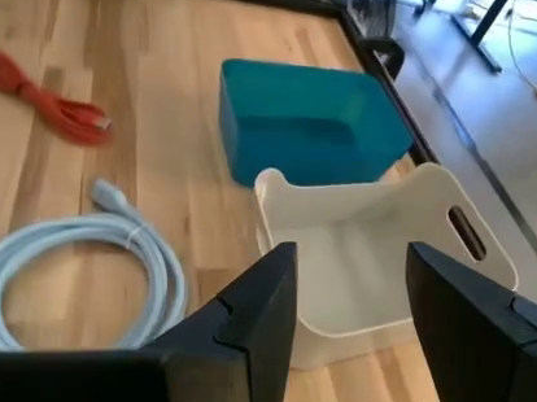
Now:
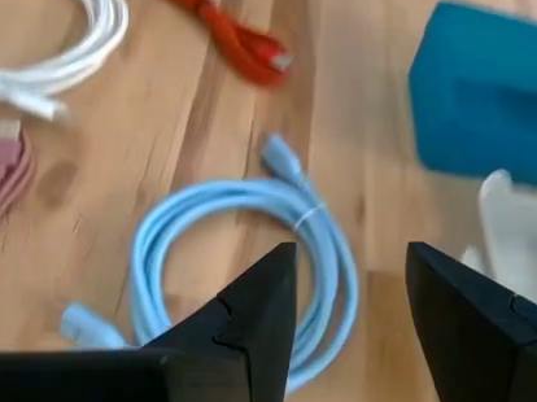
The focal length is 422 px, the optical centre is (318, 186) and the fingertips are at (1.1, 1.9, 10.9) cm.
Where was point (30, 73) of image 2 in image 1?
out of view
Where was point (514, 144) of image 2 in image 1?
[309, 156]
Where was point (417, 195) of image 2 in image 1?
[233, 207]
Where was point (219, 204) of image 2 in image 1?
[55, 238]
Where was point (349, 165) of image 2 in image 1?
[174, 194]
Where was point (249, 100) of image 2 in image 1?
[77, 157]
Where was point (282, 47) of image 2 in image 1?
[101, 112]
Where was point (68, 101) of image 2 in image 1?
out of view
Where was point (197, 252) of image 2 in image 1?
[37, 282]
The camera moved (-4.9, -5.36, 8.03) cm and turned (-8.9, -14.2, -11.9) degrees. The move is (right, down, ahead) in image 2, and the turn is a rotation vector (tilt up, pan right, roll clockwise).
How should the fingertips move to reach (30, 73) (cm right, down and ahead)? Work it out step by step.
Same point in image 1: out of view, so can't triangulate
Depth ≈ 25.5 cm
Right of the camera ≈ -17.6 cm
Down from the camera ≈ -6.9 cm
From the fingertips = (right, down, depth) − fingertips = (-17.6, -6.9, 25.5) − (1.1, 1.9, 10.9) = (-18.7, -8.8, 14.6) cm
Between the fingers? no
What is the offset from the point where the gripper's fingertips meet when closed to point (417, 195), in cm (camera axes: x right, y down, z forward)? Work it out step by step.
Same point in image 1: (233, 207)
Lens distortion: small
Without the rotation = (233, 207) rotated by (8.9, 14.2, 11.9) degrees = (342, 135)
Shift in x = 342 − 417 = -75 px
Pixels from centre = 342 − 318 = 24 px
Depth = (focal length × move right − pixels from centre × move ahead) ÷ shift = (422 × (-4.9) − 24 × 8.03) ÷ (-75) = (-2067.8 − 192.72) ÷ (-75) = -2260.52 ÷ (-75) = 30.1 cm
Right of the camera = (x − centre x) × depth ÷ focal length = (417 − 318) × 30.1 ÷ 422 = 7.1 cm
Down from the camera = (y − centre y) × depth ÷ focal length = (195 − 186) × 30.1 ÷ 422 = 0.6 cm
From the fingertips = (right, down, depth) − fingertips = (7.1, 0.6, 30.1) − (1.1, 1.9, 10.9) = (6.0, -1.3, 19.2) cm
Between the fingers? no
